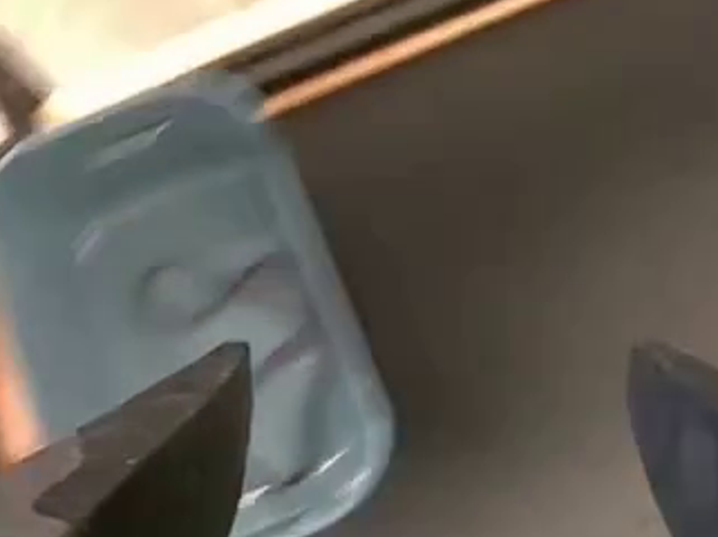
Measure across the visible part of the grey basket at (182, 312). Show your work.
Physical size ≈ 11.9 cm
Edge pixels: (33, 399), (333, 264)
Size in pixels = √((333 - 33)² + (399 - 264)²) = 329 px
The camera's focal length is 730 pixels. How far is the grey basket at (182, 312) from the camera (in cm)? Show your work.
Distance = focal length × physical size / size in pixels = 730 × 11.9 / 329 = 26.4 cm
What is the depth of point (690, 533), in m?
0.089
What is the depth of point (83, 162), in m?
0.275
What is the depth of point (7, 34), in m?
1.263
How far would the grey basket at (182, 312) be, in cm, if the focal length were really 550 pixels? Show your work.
Distance = focal length × physical size / size in pixels = 550 × 11.9 / 329 = 19.9 cm
